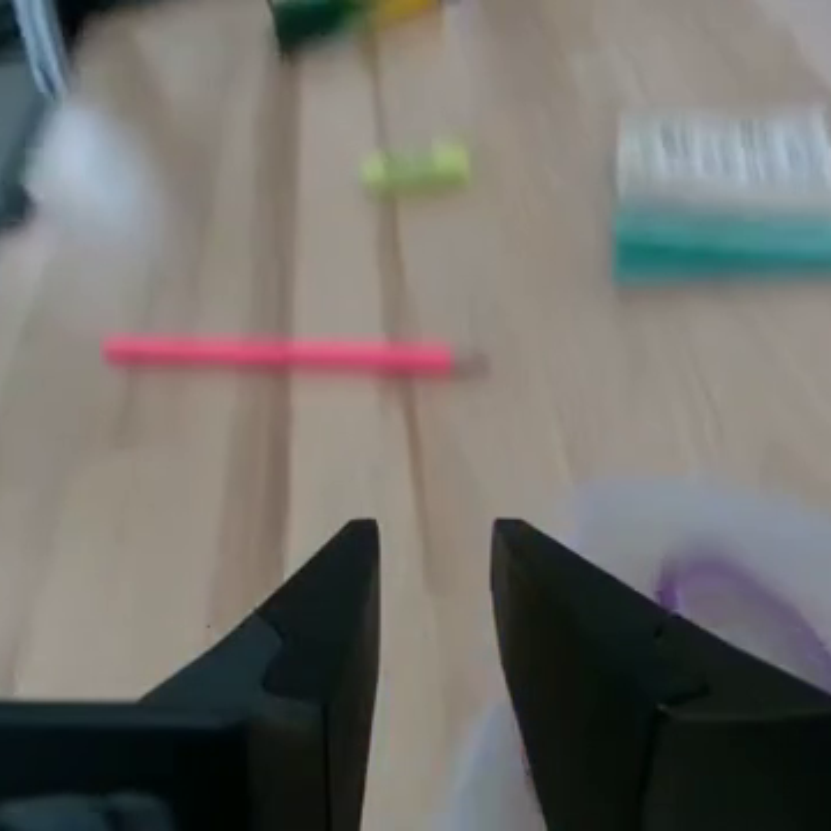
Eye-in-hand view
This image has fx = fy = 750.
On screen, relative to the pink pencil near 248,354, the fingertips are lower.
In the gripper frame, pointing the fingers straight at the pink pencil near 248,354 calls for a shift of 2.3 inches left and 1.0 inches down.
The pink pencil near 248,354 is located 8.2 inches from the end effector's fingertips.
